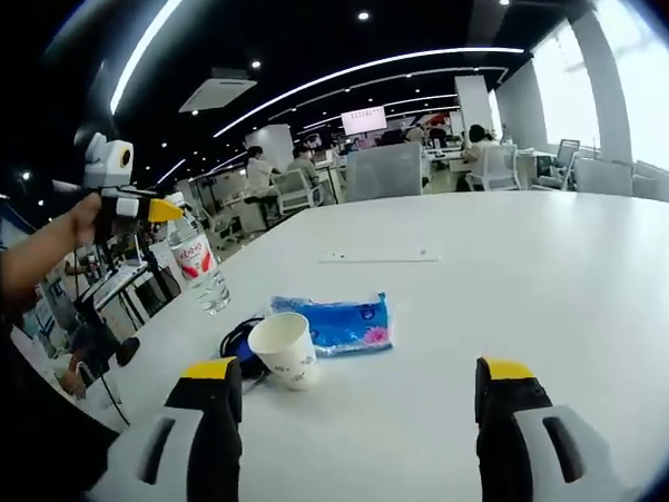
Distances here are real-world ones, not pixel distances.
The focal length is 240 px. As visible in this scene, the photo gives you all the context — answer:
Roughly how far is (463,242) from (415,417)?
441mm

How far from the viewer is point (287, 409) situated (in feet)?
0.78

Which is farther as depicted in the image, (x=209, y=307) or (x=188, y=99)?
(x=188, y=99)

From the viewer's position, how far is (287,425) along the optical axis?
0.21m

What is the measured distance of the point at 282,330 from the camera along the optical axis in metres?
0.29

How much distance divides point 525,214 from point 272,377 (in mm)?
827

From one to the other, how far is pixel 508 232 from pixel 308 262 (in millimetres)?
545

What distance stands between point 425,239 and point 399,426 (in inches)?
18.59

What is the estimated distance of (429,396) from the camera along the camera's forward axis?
0.21m

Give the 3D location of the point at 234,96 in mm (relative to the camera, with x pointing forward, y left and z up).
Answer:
(3025, 1701, 2564)

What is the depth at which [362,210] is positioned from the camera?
973 millimetres

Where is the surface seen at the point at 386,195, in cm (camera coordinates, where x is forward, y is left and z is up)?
(114.5, -26.2, 28.2)

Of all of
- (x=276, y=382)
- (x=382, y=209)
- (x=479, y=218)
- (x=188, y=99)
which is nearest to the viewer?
(x=276, y=382)

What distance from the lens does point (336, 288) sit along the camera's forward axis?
465mm

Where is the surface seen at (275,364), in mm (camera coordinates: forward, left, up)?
(240, 69, -128)

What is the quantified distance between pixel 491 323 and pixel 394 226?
0.48 metres

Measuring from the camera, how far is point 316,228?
34.95 inches

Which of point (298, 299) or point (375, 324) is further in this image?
point (298, 299)

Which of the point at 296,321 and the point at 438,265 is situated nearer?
the point at 296,321

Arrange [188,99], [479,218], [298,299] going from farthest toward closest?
[188,99]
[479,218]
[298,299]

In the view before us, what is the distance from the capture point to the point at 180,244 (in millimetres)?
268

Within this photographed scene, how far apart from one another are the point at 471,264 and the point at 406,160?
0.78 metres

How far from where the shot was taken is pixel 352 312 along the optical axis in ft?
1.11
